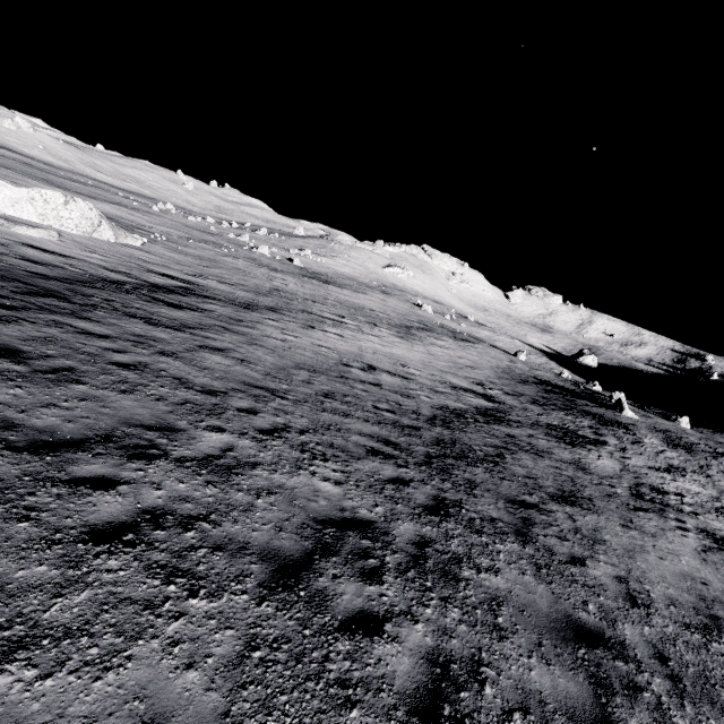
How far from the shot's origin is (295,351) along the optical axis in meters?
16.4

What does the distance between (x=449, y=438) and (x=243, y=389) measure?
716 centimetres

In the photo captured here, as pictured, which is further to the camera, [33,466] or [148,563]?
[33,466]

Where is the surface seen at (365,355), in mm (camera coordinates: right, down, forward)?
(226, -355, 20656)

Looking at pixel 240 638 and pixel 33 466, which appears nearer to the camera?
pixel 240 638

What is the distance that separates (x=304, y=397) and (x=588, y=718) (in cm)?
905

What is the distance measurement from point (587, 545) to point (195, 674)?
8.95m

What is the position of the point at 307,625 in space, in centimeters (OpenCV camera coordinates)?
(-64, 305, 420)

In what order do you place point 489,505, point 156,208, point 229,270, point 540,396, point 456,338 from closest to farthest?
point 489,505, point 540,396, point 229,270, point 456,338, point 156,208

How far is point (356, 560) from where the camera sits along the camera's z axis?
18.2 ft

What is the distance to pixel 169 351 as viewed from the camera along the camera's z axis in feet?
36.3

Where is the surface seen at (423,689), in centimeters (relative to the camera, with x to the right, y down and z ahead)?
(67, 358, 396)

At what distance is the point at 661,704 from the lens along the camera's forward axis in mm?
4949

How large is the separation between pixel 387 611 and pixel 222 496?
3.01 metres

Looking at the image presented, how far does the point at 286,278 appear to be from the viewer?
40.0 m

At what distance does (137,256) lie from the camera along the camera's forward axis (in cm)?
2444

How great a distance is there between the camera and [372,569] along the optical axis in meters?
5.48

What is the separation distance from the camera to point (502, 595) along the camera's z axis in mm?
5977

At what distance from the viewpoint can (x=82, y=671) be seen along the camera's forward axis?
3.04 metres

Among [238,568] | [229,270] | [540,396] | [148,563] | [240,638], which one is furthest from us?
[229,270]

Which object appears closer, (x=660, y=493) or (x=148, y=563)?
(x=148, y=563)

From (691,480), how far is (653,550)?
12194 millimetres

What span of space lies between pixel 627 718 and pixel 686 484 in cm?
1793
